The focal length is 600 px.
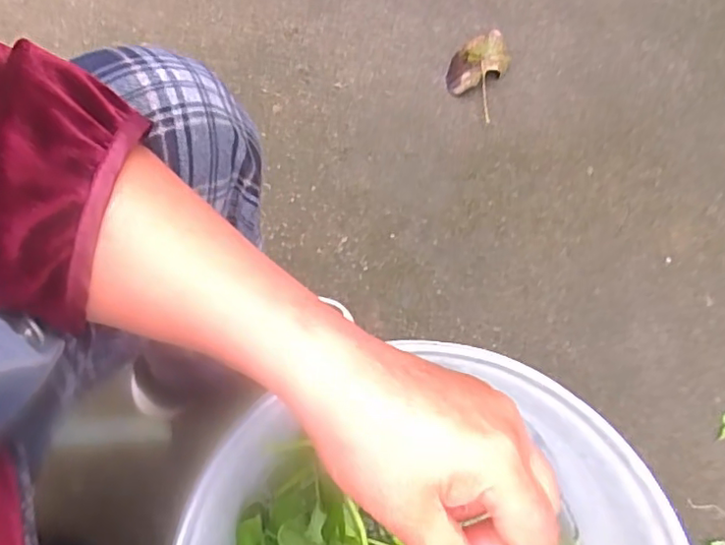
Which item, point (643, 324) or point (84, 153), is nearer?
point (84, 153)

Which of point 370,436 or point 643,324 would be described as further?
point 643,324

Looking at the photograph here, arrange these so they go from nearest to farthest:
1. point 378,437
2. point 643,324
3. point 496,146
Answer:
point 378,437, point 643,324, point 496,146

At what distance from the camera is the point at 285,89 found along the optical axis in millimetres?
833

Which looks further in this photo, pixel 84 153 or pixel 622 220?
pixel 622 220

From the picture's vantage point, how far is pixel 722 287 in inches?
28.97

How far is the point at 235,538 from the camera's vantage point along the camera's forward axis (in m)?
0.465

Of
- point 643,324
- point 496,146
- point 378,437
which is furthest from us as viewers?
point 496,146

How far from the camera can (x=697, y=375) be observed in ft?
2.285

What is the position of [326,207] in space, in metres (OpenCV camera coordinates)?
(-0.047, -0.085, 0.770)

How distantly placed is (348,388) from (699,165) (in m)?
0.750

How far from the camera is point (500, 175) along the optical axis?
784 mm

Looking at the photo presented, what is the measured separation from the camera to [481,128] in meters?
0.800

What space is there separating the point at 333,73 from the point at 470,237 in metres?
0.304

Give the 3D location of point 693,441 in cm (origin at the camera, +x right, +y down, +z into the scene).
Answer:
(35.7, 18.2, 67.5)

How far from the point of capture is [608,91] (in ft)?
2.705

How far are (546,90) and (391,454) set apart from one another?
2.381ft

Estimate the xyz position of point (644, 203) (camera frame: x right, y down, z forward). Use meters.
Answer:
(0.365, -0.090, 0.792)

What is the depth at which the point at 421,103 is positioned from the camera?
2.715 feet

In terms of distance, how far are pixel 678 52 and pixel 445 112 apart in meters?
0.334

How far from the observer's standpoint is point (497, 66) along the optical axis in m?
0.797

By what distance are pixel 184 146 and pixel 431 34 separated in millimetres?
659

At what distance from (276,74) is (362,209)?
0.803ft
